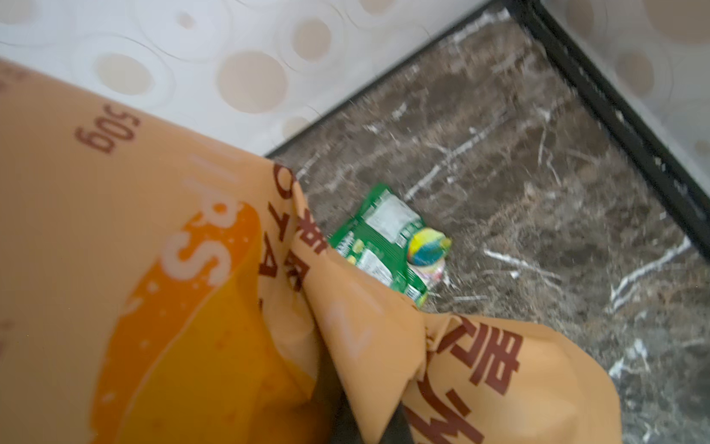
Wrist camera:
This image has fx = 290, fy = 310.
How far does the camera sit from point (557, 129)?
A. 4.6 cm
B. 34.6 cm
C. 9.0 cm
D. 17.6 cm
B
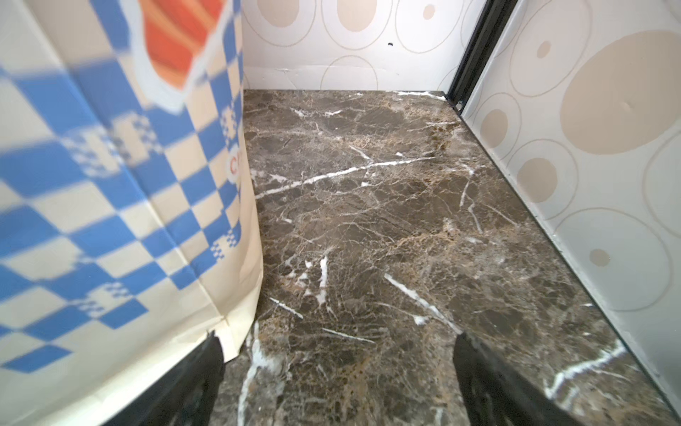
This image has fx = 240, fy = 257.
How far does the camera sit from point (603, 224)?
A. 18.2 cm
B. 25.7 cm
B
